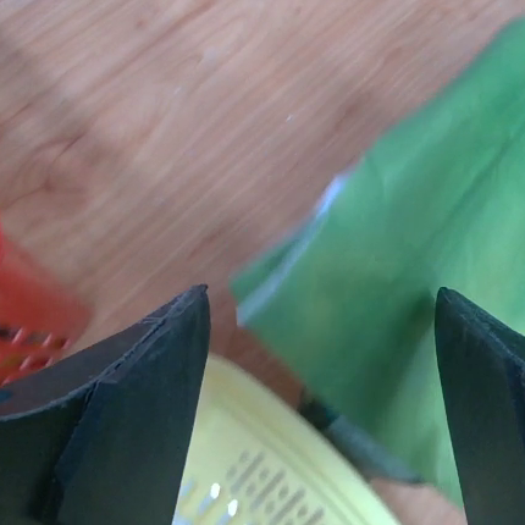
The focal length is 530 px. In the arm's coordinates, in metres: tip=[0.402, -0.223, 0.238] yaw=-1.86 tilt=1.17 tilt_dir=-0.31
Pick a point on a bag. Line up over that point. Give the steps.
Bag: at (508, 200)
Where the gripper would land: (320, 298)
Gap right in the image ≈ 0.057 m
Gap up in the image ≈ 0.032 m
Image right, in the arm's axes = (cos(yaw), sin(yaw)) = (cos(-1.86), sin(-1.86)) = (-0.285, -0.958)
Image up, in the arm's axes = (-sin(yaw), cos(yaw)) = (0.958, -0.285)
Move = gap right * image right + gap up * image up = 0.057 * (-0.285, -0.958) + 0.032 * (0.958, -0.285) = (0.014, -0.064) m
Target = tip + move = (0.402, -0.223) + (0.014, -0.064) = (0.416, -0.287) m
Distance to move = sqrt(0.014^2 + (-0.064)^2) = 0.066 m
Lined up already (within 0.02 m)? 0.066 >= 0.02, so no
